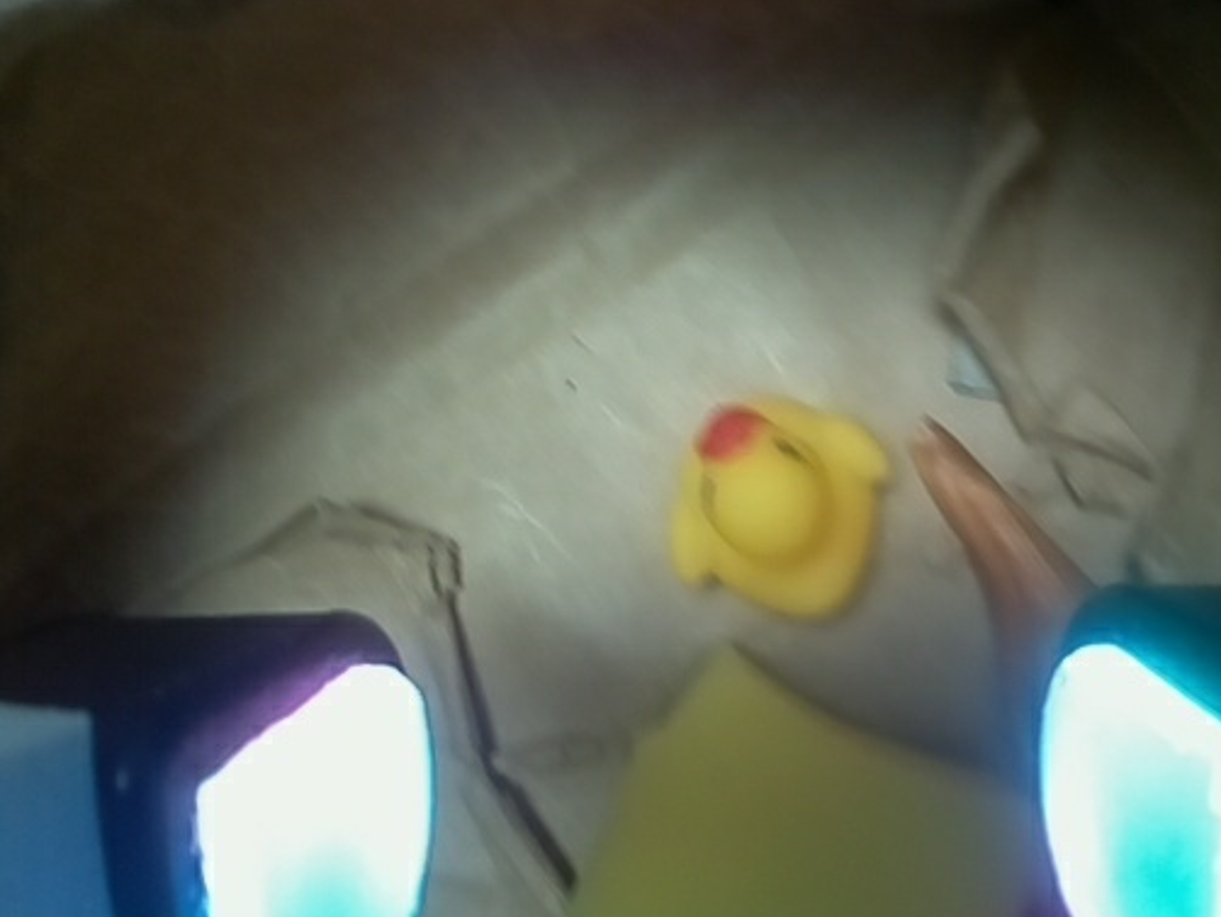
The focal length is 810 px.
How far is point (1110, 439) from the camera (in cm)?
12.7
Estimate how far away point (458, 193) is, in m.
0.137
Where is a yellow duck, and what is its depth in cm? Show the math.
Position in the image: (779, 477)
Edge pixels: (748, 597), (809, 407)
Apparent size = √((809 - 748)² + (597 - 407)²) = 200 px
Actual size ≈ 3.0 cm
Depth = focal length · actual size / apparent size = 810 · 3.0 / 200 = 12.2 cm
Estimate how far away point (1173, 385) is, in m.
0.127
